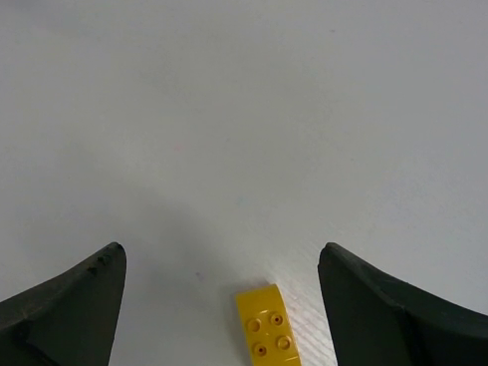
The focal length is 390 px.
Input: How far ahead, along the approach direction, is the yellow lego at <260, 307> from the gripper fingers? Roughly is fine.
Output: 0.04m
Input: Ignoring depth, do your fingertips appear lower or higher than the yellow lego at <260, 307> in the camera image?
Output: higher
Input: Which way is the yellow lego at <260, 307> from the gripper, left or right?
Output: right
